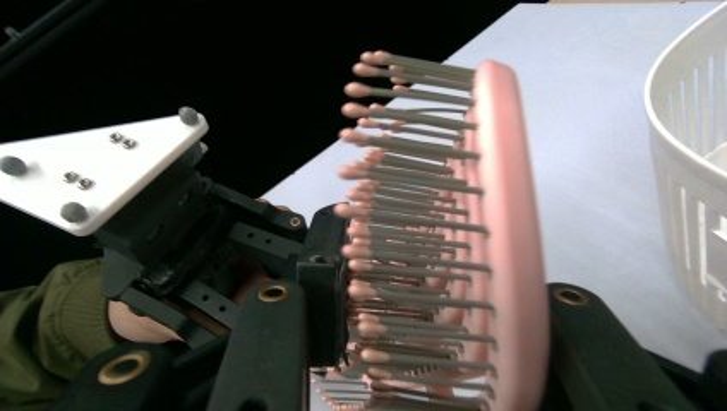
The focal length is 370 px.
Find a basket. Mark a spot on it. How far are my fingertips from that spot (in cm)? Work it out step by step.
Where the fingertips would meet: at (392, 227), depth ≈ 11.2 cm
Basket: at (684, 91), depth ≈ 15.7 cm
Forward = object depth - fingertip depth = 15.7 - 11.2 = 4.5 cm
Right of the fingertips ≈ 12.7 cm
Down from the fingertips ≈ -5.5 cm
Total distance = sqrt(forward^2 + right^2 + down^2) = sqrt(4.5^2 + 12.7^2 + (-5.5)^2) = 14.6 cm
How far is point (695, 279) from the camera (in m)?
0.15
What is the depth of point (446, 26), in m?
1.01
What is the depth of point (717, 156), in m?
0.18
